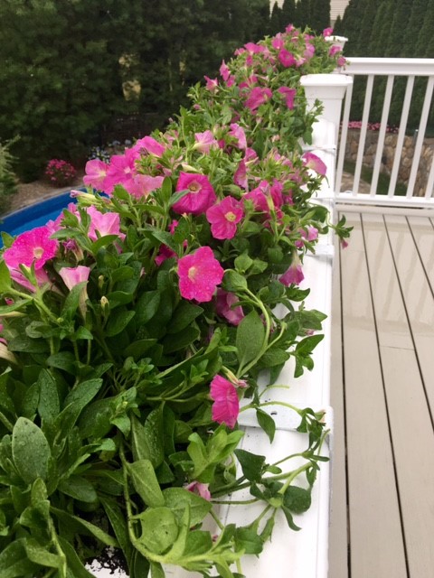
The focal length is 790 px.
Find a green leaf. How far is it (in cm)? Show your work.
Location: (30, 451)
Endpoints: (23, 417), (35, 479)
Size in the image = √((35 - 23)² + (479 - 417)²) = 63 px
True size ≈ 5.8 cm
Distance from the camera = focal length × true size / size in the image = 790 × 5.8 / 63 = 72.7 cm
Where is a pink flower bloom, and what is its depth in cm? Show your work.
Location: (199, 275)
Endpoints: (194, 298), (205, 246)
Size in the image = √((205 - 194)² + (298 - 246)²) = 53 px
True size ≈ 5.7 cm
Distance from the camera = focal length × true size / size in the image = 790 × 5.7 / 53 = 85.0 cm
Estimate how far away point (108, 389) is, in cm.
82.6
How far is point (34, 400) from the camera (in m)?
0.777
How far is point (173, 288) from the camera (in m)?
0.854
